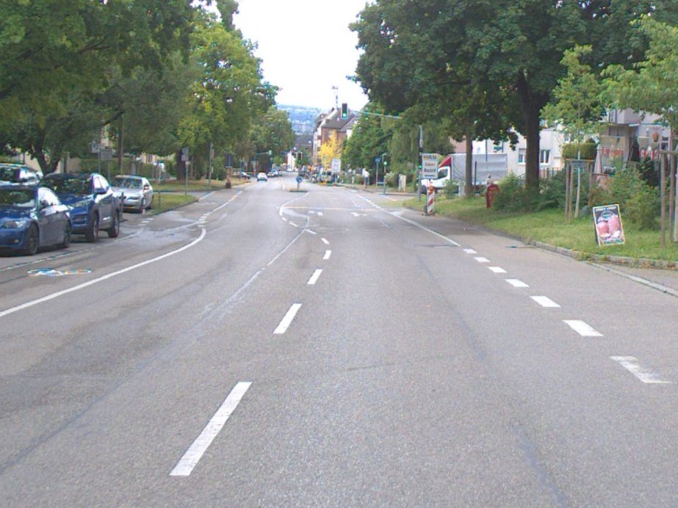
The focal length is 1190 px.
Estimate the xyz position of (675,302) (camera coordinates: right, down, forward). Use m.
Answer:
(4.50, 0.63, 15.64)

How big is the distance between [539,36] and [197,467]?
41968mm

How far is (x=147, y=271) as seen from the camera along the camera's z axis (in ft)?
67.8

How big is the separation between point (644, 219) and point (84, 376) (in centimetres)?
2152

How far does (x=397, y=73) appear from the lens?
139ft

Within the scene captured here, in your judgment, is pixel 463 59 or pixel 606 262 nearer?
pixel 606 262

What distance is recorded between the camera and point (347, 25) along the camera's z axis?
45.0 m

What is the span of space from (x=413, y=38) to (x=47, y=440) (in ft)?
116

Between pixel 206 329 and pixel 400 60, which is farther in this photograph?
pixel 400 60

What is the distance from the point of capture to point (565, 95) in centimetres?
3528

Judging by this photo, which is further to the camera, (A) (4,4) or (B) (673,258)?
(A) (4,4)

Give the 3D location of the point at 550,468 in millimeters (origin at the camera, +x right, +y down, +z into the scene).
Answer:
(1181, 1144, 6624)

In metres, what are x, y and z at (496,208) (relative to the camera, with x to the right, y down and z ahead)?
(6.31, -1.74, 47.13)

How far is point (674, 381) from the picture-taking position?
946 centimetres

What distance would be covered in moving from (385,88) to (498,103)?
371 inches

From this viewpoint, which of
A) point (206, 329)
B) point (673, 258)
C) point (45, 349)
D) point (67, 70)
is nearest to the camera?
point (45, 349)

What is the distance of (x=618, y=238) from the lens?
25006mm

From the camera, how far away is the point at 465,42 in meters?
42.3

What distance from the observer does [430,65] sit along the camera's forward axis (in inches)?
1801

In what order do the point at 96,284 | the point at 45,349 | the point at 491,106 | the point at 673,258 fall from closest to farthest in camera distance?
the point at 45,349, the point at 96,284, the point at 673,258, the point at 491,106

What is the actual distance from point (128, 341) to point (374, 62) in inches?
1308

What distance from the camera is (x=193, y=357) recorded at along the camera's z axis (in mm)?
10786

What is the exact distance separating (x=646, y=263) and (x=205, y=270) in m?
8.32
